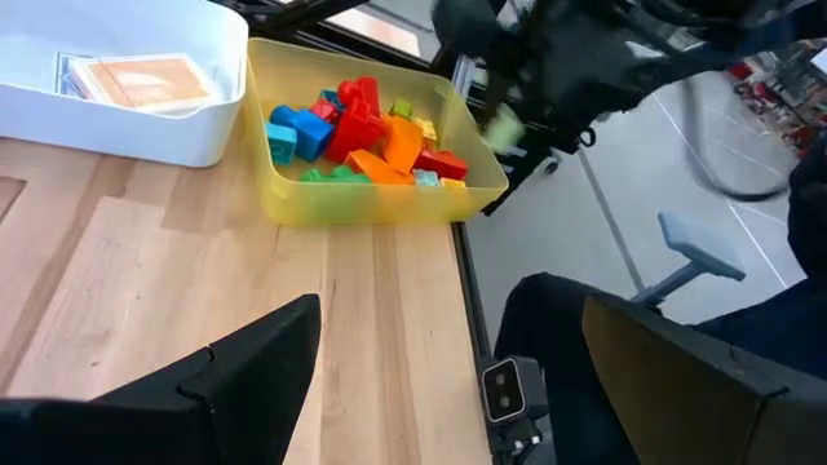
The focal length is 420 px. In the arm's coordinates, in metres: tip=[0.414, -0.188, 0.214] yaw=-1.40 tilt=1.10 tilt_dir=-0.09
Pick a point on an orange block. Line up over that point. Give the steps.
Orange block: at (403, 147)
Going straight down, the gripper lands: below the image
Offset right in the image: about 0.058 m
Offset up in the image: about 0.293 m
Image right, in the arm's axes = (cos(yaw), sin(yaw)) = (cos(-1.40), sin(-1.40)) = (0.170, -0.985)
Image up, in the arm's axes = (-sin(yaw), cos(yaw)) = (0.985, 0.170)
Move = offset right * image right + offset up * image up = 0.058 * (0.170, -0.985) + 0.293 * (0.985, 0.170) = (0.298, -0.007) m
Target = tip + move = (0.414, -0.188) + (0.298, -0.007) = (0.712, -0.195) m
Length of the move = sqrt(0.298^2 + (-0.007)^2) = 0.298 m
Already lined up (within 0.02 m)? 0.298 >= 0.02, so no
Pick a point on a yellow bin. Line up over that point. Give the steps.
Yellow bin: at (291, 70)
Going straight down, the gripper lands: below the image
Offset right in the image: about -0.071 m
Offset up in the image: about 0.362 m
Image right, in the arm's axes = (cos(yaw), sin(yaw)) = (cos(-1.40), sin(-1.40)) = (0.170, -0.985)
Image up, in the arm's axes = (-sin(yaw), cos(yaw)) = (0.985, 0.170)
Move = offset right * image right + offset up * image up = -0.071 * (0.170, -0.985) + 0.362 * (0.985, 0.170) = (0.344, 0.131) m
Target = tip + move = (0.414, -0.188) + (0.344, 0.131) = (0.758, -0.057) m
Length of the move = sqrt(0.344^2 + 0.131^2) = 0.368 m
Already lined up (within 0.02 m)? 0.368 >= 0.02, so no
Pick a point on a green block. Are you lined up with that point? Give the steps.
Green block: at (401, 110)
Going straight down, the gripper lands: below the image
Offset right in the image: about 0.061 m
Offset up in the image: about 0.387 m
Image right, in the arm's axes = (cos(yaw), sin(yaw)) = (cos(-1.40), sin(-1.40)) = (0.170, -0.985)
Image up, in the arm's axes = (-sin(yaw), cos(yaw)) = (0.985, 0.170)
Move = offset right * image right + offset up * image up = 0.061 * (0.170, -0.985) + 0.387 * (0.985, 0.170) = (0.392, 0.006) m
Target = tip + move = (0.414, -0.188) + (0.392, 0.006) = (0.806, -0.182) m
Length of the move = sqrt(0.392^2 + 0.006^2) = 0.392 m
Lined up (within 0.02 m)? 0.392 >= 0.02, so no
